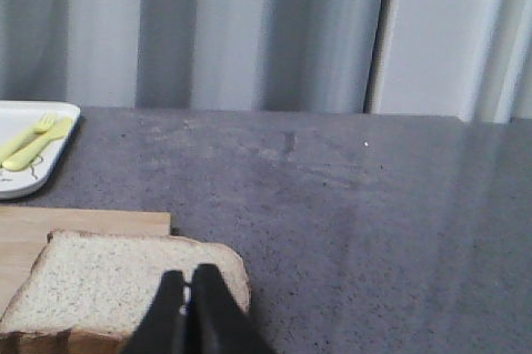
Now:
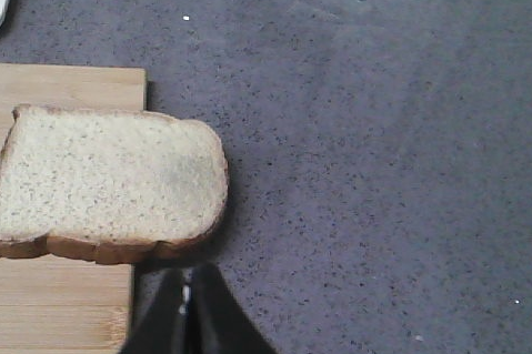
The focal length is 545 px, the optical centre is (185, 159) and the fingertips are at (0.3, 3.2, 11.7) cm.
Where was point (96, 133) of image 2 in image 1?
[123, 251]
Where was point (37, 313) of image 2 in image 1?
out of view
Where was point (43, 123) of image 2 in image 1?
[75, 244]
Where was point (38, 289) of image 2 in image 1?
out of view
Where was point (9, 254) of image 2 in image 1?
[29, 352]
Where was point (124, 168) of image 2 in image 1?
[149, 278]
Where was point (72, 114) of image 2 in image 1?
[102, 237]
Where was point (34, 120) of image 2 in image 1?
[67, 241]
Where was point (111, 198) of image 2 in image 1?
[135, 301]
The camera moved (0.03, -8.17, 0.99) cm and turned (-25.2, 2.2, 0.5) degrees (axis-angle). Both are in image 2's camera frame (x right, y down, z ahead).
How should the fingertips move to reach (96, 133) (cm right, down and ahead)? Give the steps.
In image 1: (123, 251)
Lens distortion: small
Without the rotation = (123, 251) rotated by (25.2, -2.2, -0.5) degrees = (99, 7)
Parallax in y = 7 - 133 = -126 px
Pixels from centre = 7 - 159 = -152 px
Depth = (focal length * move down - pixels from centre * move ahead) / parallax = (545 * (-8.17) - (-152) * 0.99) / (-126) = (-4452.65 - (-150.48)) / (-126) = -4302.17 / (-126) = 34.1 cm
Right of the camera = (x - centre x) * depth / focal length = (96 - 185) * 34.1 / 545 = -5.6 cm
Down from the camera = (y - centre y) * depth / focal length = (133 - 159) * 34.1 / 545 = -1.6 cm
Offset = (right, down, depth) - fingertips = (-5.6, -1.6, 34.1) - (0.3, 3.2, 11.7) = (-5.9, -4.8, 22.4) cm
Would closing now pinch that exact spot? no
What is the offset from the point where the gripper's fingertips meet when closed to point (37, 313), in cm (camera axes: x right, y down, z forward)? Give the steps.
In image 1: out of view, so can't triangulate
Estimated depth: about 27.9 cm
Right of the camera = (x - centre x) * depth / focal length = (37 - 185) * 27.9 / 545 = -7.6 cm
Down from the camera = (y - centre y) * depth / focal length = (313 - 159) * 27.9 / 545 = 7.9 cm
Offset = (right, down, depth) - fingertips = (-7.6, 7.9, 27.9) - (0.3, 3.2, 11.7) = (-7.9, 4.7, 16.2) cm
Would closing now pinch that exact spot? no
